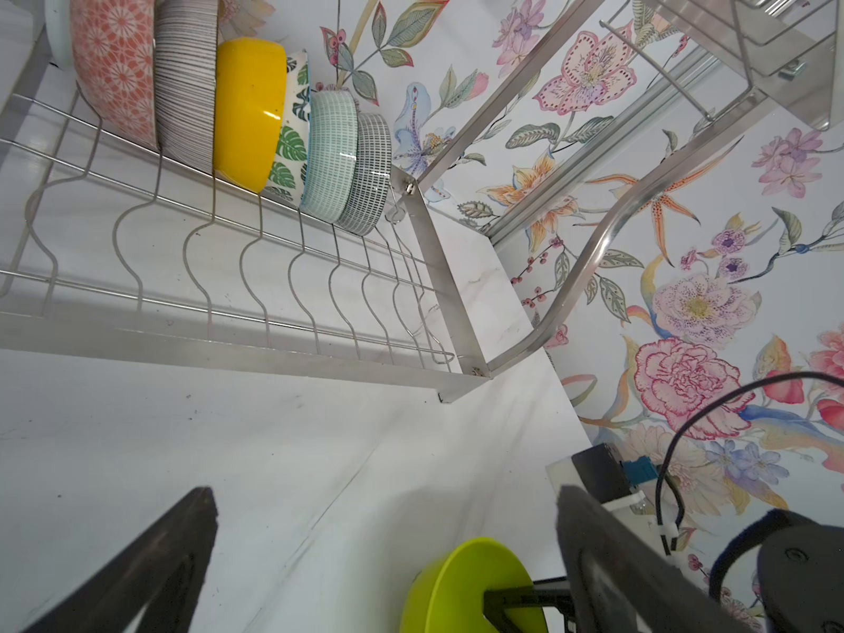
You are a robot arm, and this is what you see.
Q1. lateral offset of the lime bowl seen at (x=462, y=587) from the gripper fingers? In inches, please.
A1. right by 2.1 inches

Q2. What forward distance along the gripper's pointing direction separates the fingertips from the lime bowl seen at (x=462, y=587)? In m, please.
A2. 0.083 meters

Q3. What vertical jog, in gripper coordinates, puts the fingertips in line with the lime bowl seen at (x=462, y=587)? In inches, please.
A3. down by 7.8 inches

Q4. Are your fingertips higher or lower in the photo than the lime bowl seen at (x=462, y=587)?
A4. higher

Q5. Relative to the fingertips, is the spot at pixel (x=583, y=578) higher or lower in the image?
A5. lower

